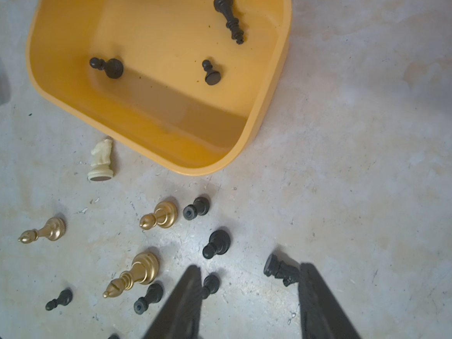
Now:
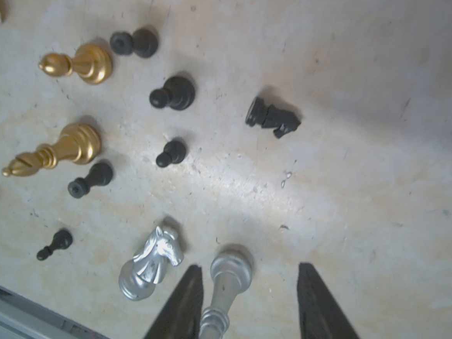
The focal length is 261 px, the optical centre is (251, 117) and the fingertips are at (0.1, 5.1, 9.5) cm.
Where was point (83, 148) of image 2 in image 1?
[148, 272]
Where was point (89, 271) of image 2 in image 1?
out of view
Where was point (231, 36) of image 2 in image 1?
[257, 209]
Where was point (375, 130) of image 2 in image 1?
[355, 289]
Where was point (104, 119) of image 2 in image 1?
[164, 250]
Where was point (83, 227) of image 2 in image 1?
[131, 335]
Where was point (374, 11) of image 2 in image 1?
[349, 208]
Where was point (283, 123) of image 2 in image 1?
[290, 275]
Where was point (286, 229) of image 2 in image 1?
out of view
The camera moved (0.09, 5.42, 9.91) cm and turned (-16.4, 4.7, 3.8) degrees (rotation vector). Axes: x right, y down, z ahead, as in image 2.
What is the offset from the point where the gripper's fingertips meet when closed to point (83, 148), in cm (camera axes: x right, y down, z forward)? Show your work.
Same point in image 1: (148, 272)
Lens distortion: small
With the camera's turn undone = (148, 272) rotated by (16.4, -4.7, -3.8) degrees = (144, 193)
Disparity in x = 144 - 83 = 61 px
Pixels from centre = 144 - 251 = -107 px
Depth = (focal length · move right - pixels from centre · move ahead) / disparity = (261 · 0.09 - (-107) · 9.91) / 61 = (23.49 - (-1060.37)) / 61 = 1083.86 / 61 = 17.8 cm
Right of the camera ≈ -11.5 cm
Down from the camera ≈ 1.9 cm
Offset = (right, down, depth) - fingertips = (-11.5, 1.9, 17.8) - (0.1, 5.1, 9.5) = (-11.6, -3.2, 8.3) cm
If I closed now, would that point be between the fingertips? no
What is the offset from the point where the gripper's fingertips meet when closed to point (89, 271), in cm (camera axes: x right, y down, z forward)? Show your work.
Same point in image 1: out of view, so can't triangulate
Depth ≈ 22.7 cm
Right of the camera ≈ -14.2 cm
Down from the camera ≈ 12.5 cm
Offset = (right, down, depth) - fingertips = (-14.2, 12.5, 22.7) - (0.1, 5.1, 9.5) = (-14.3, 7.4, 13.2) cm
If I closed now, would that point be between the fingertips? no
